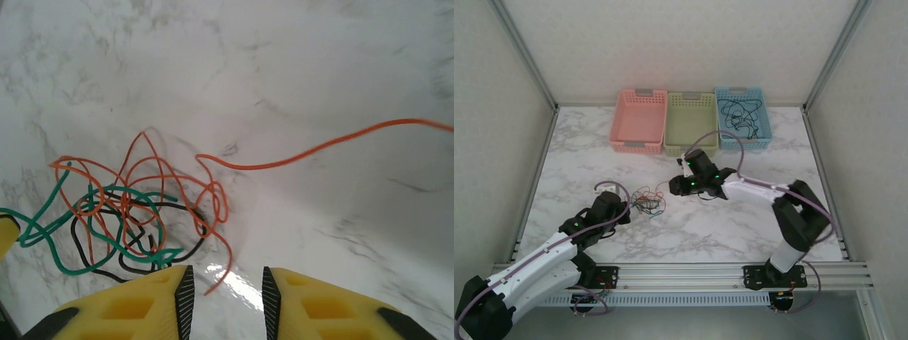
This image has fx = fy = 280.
How distant is the white grey-veined marble-look tabletop located at (298, 93) from the spot at (301, 168)? Answer in cm. Answer: 4.6 cm
If I'm looking through this camera, how far away is the white grey-veined marble-look tabletop located at (298, 93)? Answer in cm. Answer: 16.9 cm
What is the distance between the camera and the spot at (277, 172)? Answer in cm. Answer: 17.1 cm
Estimate the camera's range to the spot at (431, 173). Answer in cm. Answer: 13.2 cm
What distance is the spot at (68, 134) from the camera at? Answer in cm. Answer: 29.1 cm
How much distance separates the camera from the spot at (337, 296)? Answer in cm. Answer: 7.0 cm
What's the 3D distance the spot at (361, 234) to the spot at (431, 173)? Answer in cm. Answer: 4.3 cm
I need to know which is nearer the camera, the spot at (256, 84) or the spot at (361, 234). Answer: the spot at (361, 234)
